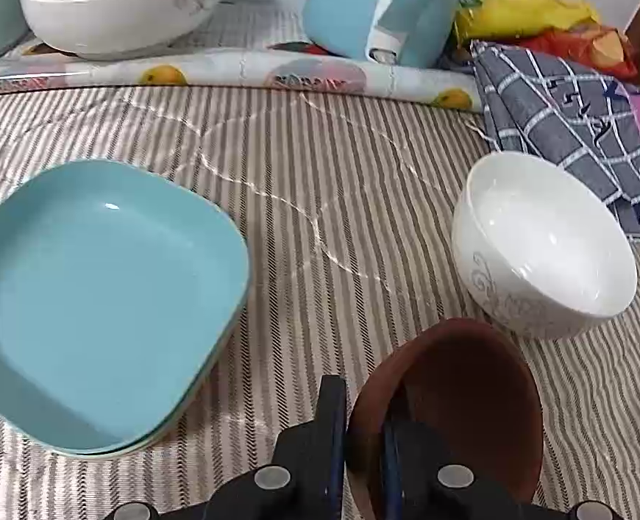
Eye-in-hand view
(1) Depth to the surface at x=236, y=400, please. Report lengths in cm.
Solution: 20.2 cm
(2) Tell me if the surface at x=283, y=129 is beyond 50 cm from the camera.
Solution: nope
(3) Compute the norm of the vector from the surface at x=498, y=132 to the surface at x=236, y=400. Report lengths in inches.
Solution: 11.2 in
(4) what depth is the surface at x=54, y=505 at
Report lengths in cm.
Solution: 15.4 cm
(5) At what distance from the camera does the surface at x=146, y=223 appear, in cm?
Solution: 22.7 cm
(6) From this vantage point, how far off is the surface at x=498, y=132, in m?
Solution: 0.338 m
